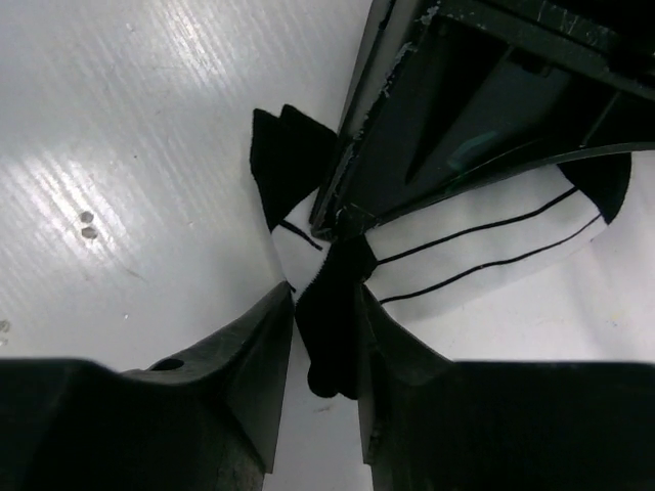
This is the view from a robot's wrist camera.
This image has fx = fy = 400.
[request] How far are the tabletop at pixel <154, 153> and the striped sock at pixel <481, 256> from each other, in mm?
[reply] 137mm
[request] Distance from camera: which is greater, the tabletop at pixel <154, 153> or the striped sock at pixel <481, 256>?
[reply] the striped sock
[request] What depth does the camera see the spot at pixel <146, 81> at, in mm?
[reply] 135mm
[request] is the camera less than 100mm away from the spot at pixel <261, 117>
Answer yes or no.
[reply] no
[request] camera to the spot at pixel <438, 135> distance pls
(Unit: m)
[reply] 0.118m
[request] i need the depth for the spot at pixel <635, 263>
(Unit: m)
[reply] 0.202m
